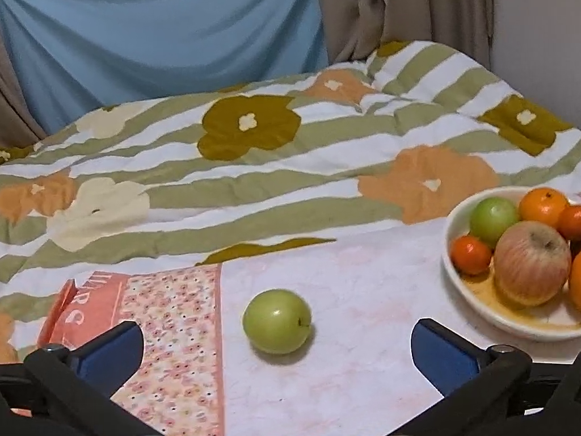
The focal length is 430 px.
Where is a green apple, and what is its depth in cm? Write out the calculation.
Location: (276, 317)
Edges: (242, 321), (311, 321)
Apparent size = 311 - 242 = 69 px
Real size: about 5.6 cm
Distance = focal length * real size / apparent size = 430 * 5.6 / 69 = 34.9 cm
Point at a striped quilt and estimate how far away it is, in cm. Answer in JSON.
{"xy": [380, 142], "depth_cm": 89.8}
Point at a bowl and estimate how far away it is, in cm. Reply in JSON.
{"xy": [556, 319], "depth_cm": 31.4}
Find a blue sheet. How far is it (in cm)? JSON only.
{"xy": [206, 9], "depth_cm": 136.8}
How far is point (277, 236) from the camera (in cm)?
76.1
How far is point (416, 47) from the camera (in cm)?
115.1
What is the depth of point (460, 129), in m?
0.881
